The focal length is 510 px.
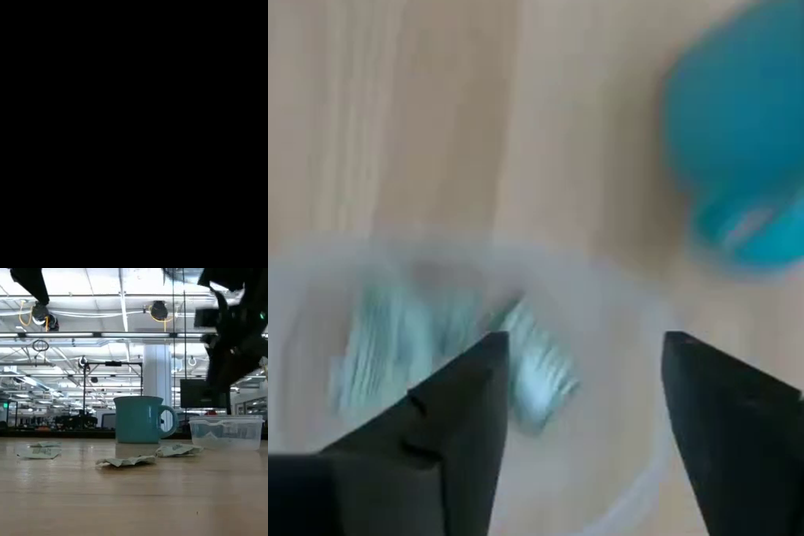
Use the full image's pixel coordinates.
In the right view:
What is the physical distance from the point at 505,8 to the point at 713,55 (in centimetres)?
9.0

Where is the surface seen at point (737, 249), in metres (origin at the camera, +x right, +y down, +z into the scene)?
(0.074, -0.007, 0.188)

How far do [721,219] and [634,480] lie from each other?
121mm

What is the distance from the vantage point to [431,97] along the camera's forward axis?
0.199 meters

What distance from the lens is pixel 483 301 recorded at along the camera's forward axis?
204 millimetres

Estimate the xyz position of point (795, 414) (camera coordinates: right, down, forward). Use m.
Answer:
(0.035, 0.020, 0.068)

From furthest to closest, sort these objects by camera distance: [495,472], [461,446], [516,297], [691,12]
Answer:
1. [691,12]
2. [516,297]
3. [495,472]
4. [461,446]

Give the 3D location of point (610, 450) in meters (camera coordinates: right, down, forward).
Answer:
(0.033, 0.080, 0.224)

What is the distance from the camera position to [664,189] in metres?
0.243

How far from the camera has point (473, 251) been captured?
204 millimetres

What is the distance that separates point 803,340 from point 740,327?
46mm

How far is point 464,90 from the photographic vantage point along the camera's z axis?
20.5 centimetres

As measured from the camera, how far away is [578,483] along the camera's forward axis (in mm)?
215

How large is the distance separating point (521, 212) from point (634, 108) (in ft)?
0.255

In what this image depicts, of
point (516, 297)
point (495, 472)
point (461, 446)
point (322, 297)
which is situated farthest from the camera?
point (516, 297)

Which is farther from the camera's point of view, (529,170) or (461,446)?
(529,170)

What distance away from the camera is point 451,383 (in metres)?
0.078

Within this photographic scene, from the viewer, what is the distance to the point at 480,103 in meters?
0.207

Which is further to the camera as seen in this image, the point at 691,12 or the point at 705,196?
the point at 691,12

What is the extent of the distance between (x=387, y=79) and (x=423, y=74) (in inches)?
0.56

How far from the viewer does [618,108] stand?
0.769ft

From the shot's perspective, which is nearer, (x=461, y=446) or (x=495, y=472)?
(x=461, y=446)

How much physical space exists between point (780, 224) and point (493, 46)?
133 millimetres
